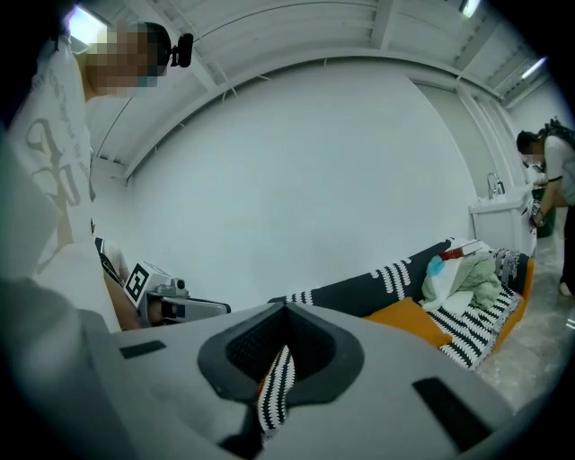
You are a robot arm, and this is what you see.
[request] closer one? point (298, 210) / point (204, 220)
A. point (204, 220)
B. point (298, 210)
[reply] B
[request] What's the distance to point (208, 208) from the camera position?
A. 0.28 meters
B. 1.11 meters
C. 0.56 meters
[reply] B
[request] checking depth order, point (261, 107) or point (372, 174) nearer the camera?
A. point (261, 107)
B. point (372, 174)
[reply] B
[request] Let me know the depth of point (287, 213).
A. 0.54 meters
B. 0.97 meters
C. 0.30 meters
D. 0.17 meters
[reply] B
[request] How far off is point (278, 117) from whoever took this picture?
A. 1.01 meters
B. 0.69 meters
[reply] A
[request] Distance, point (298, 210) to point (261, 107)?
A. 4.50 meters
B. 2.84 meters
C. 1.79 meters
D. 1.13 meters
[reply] D
